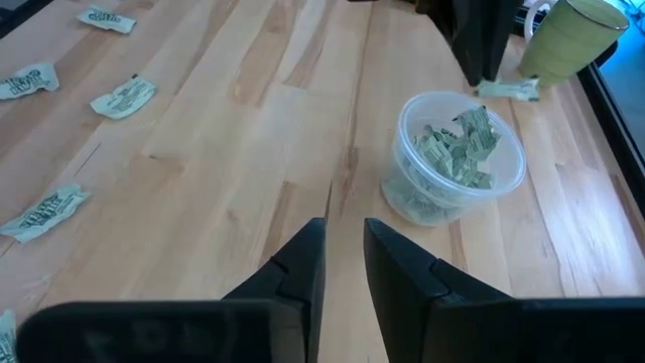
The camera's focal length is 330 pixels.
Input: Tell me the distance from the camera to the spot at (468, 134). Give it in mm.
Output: approx. 265mm
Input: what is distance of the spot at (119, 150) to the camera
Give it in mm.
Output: approx. 286mm
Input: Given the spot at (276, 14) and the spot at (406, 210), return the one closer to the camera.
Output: the spot at (406, 210)
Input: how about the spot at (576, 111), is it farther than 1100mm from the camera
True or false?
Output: false
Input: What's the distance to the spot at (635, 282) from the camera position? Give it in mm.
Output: approx. 316mm
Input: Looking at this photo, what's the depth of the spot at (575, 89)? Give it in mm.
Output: approx. 494mm
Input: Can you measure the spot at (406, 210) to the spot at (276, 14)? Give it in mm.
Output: approx. 330mm
